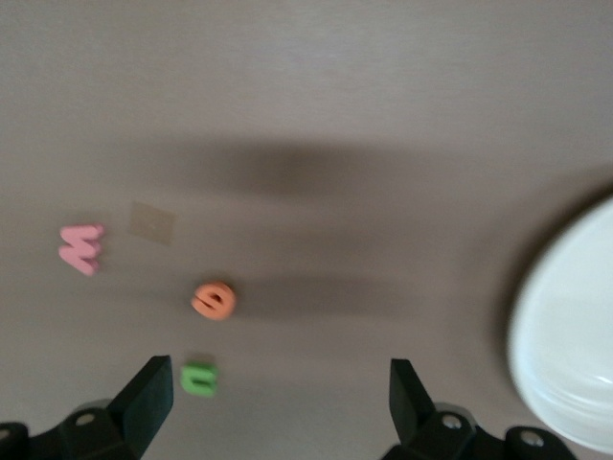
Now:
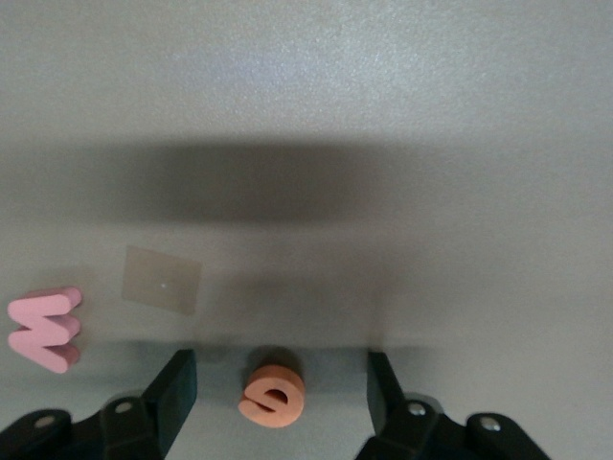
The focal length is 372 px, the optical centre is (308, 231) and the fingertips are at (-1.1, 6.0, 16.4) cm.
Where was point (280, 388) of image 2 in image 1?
[218, 294]
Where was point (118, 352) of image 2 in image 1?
[123, 265]
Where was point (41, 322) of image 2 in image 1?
[79, 242]
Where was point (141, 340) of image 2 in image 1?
[137, 259]
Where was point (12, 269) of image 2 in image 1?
[64, 209]
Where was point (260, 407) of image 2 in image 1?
[204, 304]
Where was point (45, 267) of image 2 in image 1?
[83, 210]
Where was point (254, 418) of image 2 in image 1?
[200, 310]
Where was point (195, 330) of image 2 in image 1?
[170, 255]
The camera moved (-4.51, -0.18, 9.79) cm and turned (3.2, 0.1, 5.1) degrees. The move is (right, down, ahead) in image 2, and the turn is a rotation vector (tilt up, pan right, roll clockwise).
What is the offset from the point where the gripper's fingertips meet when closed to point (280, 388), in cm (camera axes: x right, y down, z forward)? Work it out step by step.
Match in image 1: (218, 294)
Lens distortion: small
Without the rotation = (218, 294) rotated by (-3.2, -0.1, -5.1) degrees = (223, 324)
Parallax in y = 324 - 388 = -64 px
Pixels from centre = 324 - 231 = 93 px
Depth = (focal length * move down - pixels from centre * move ahead) / parallax = (372 * (-0.18) - 93 * 9.79) / (-64) = (-66.96 - 910.47) / (-64) = -977.43 / (-64) = 15.3 cm
Right of the camera = (x - centre x) * depth / focal length = (280 - 308) * 15.3 / 372 = -1.2 cm
Down from the camera = (y - centre y) * depth / focal length = (388 - 231) * 15.3 / 372 = 6.5 cm
Offset = (right, down, depth) - fingertips = (-1.2, 6.5, 15.3) - (-1.1, 6.0, 16.4) = (-0.1, 0.5, -1.1) cm
Between the fingers? yes
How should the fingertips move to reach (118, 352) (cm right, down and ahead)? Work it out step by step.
Match in image 1: (123, 265)
Lens distortion: small
Without the rotation = (123, 265) rotated by (-3.2, -0.1, -5.1) degrees = (125, 303)
Parallax in y = 303 - 352 = -49 px
Pixels from centre = 303 - 231 = 72 px
Depth = (focal length * move down - pixels from centre * move ahead) / parallax = (372 * (-0.18) - 72 * 9.79) / (-49) = (-66.96 - 704.88) / (-49) = -771.84 / (-49) = 15.8 cm
Right of the camera = (x - centre x) * depth / focal length = (118 - 308) * 15.8 / 372 = -8.1 cm
Down from the camera = (y - centre y) * depth / focal length = (352 - 231) * 15.8 / 372 = 5.1 cm
Offset = (right, down, depth) - fingertips = (-8.1, 5.1, 15.8) - (-1.1, 6.0, 16.4) = (-7.0, -0.9, -0.6) cm
Between the fingers? no
